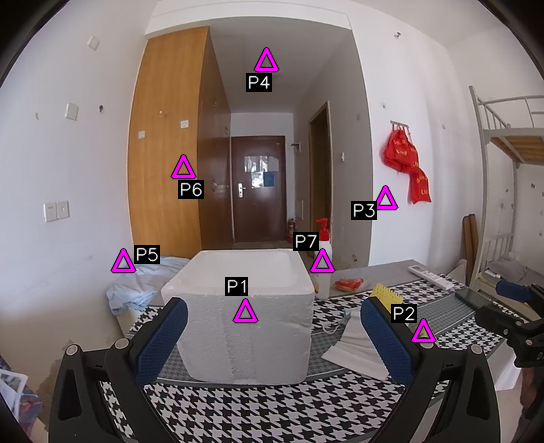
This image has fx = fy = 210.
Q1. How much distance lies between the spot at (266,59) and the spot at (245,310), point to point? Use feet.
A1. 8.6ft

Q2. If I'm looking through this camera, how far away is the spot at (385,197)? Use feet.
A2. 4.7ft

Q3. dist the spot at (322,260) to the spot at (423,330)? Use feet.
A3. 0.9ft

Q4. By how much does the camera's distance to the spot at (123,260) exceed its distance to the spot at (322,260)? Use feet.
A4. 2.5ft

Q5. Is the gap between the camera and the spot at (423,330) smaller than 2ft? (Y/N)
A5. Y

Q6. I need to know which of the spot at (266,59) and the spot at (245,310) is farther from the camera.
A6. The spot at (266,59)

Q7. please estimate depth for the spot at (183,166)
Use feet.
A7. 4.4ft

